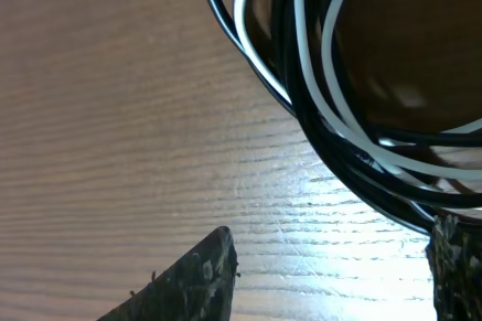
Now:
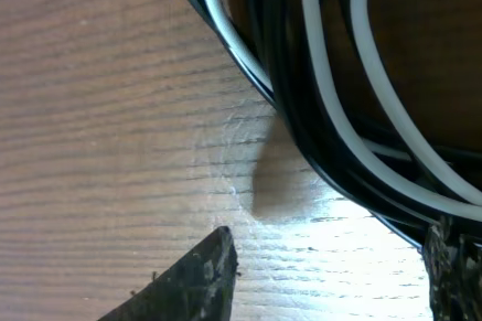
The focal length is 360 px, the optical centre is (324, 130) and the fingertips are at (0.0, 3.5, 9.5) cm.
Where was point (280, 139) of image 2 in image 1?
[286, 118]
